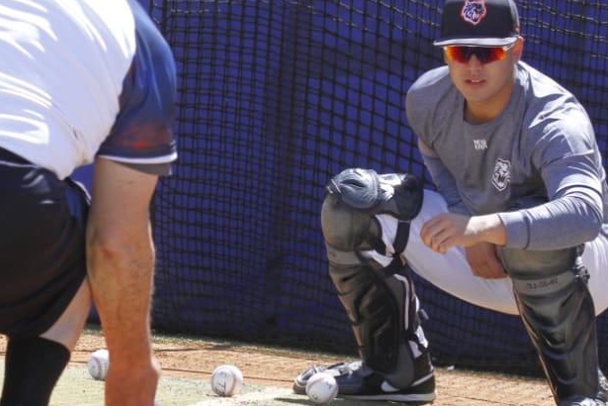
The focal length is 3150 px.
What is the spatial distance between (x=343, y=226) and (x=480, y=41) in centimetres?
114

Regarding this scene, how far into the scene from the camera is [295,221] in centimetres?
1595

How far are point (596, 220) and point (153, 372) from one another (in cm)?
362

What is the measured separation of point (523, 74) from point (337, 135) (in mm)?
4961

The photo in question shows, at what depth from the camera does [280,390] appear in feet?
39.9

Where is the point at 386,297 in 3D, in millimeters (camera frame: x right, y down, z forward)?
(298, 343, 11445)

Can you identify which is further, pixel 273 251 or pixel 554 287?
pixel 273 251

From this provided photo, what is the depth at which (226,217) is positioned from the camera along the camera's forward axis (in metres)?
16.1

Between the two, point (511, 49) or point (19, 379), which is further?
point (511, 49)

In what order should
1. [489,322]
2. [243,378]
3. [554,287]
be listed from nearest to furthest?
[554,287], [243,378], [489,322]

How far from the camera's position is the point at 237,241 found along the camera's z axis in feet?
52.9

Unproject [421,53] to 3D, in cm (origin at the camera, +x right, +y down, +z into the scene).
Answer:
(58, -73, 1551)

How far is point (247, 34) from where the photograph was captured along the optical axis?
52.6 ft

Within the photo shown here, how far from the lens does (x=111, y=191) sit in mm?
6489

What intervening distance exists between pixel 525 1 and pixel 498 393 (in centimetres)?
244

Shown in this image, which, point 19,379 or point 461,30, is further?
point 461,30

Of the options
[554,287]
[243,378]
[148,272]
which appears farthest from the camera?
[243,378]

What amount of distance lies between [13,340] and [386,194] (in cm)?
426

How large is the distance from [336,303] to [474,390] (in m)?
2.52

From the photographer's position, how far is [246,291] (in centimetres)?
1624

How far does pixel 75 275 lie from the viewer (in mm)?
6720

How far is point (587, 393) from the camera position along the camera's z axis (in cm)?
1076

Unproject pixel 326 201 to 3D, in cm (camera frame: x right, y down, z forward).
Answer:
(8, -1, 1136)
